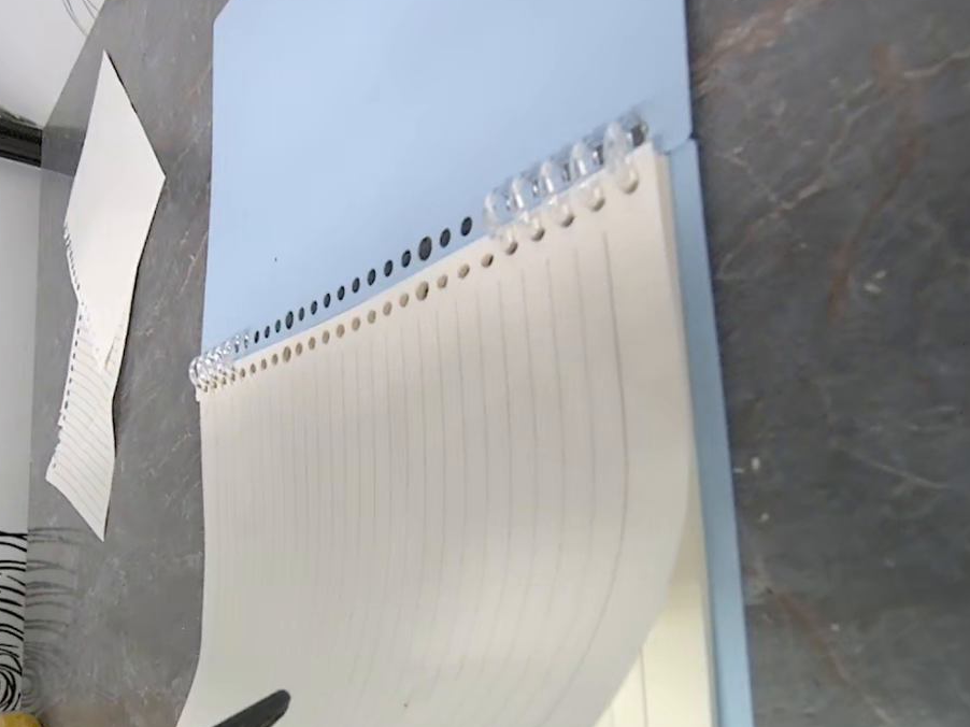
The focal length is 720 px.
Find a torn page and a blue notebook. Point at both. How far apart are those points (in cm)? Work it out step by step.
Torn page: at (116, 186), depth ≈ 51.8 cm
Blue notebook: at (453, 16), depth ≈ 22.5 cm
Offset across the image ≈ 22.1 cm
Depth offset = 51.8 − 22.5 = 29.3 cm
Distance = √(offset across the image² + depth offset²) = √(22.1² + 29.3²) = 36.7 cm
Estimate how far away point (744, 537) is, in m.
0.144
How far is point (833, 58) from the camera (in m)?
0.135
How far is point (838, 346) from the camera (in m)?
0.132
